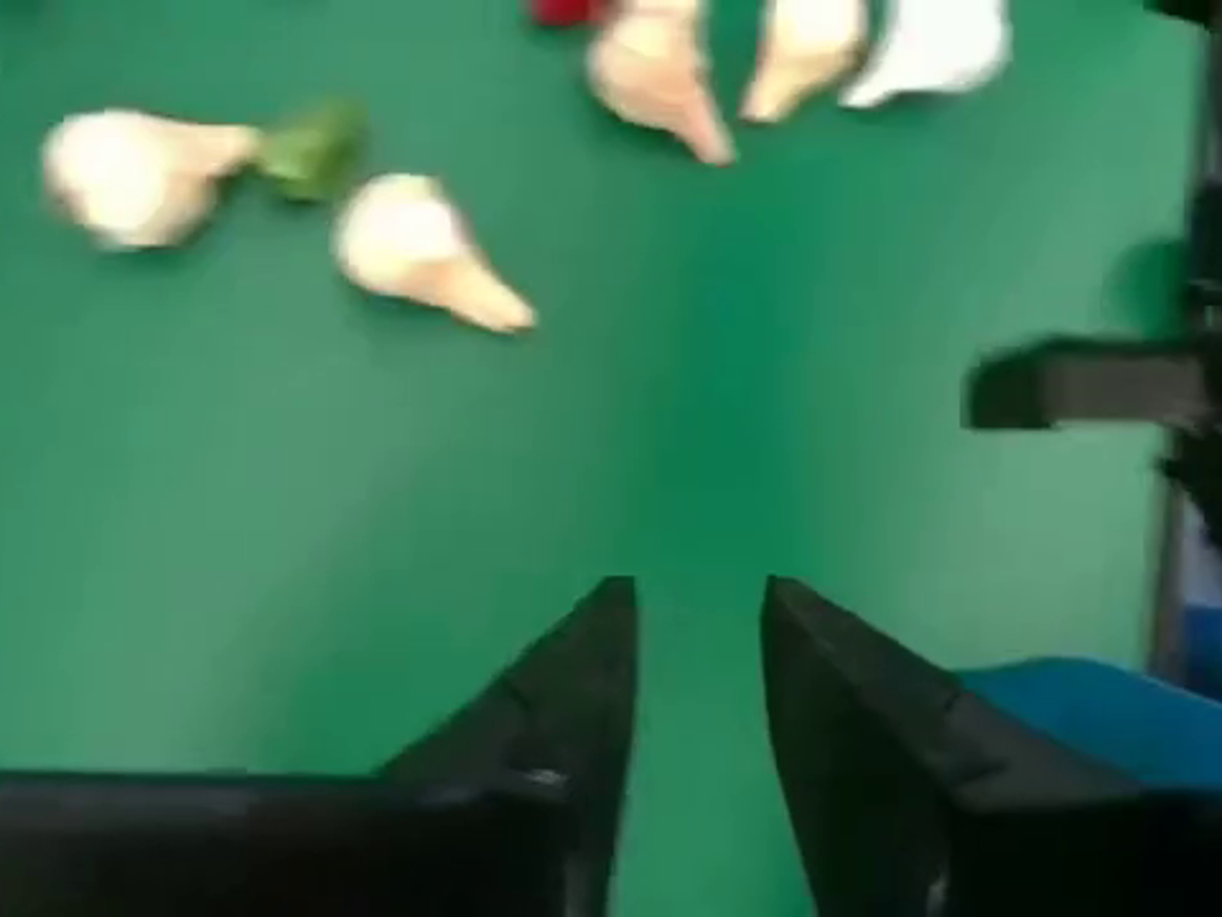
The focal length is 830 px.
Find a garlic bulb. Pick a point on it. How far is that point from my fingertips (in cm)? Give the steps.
Where the fingertips would meet: pixel (697, 611), depth ≈ 11.0 cm
Garlic bulb: pixel (945, 39), depth ≈ 36.5 cm
Ahead = object depth − fingertip depth = 36.5 − 11.0 = 25.5 cm
Right of the fingertips ≈ 13.5 cm
Down from the fingertips ≈ -21.0 cm
Distance = √(ahead² + right² + down²) = √(25.5² + 13.5² + (-21.0)²) = 35.7 cm
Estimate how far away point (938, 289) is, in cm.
38.2
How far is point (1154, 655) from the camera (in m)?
0.384
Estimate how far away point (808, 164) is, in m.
0.370
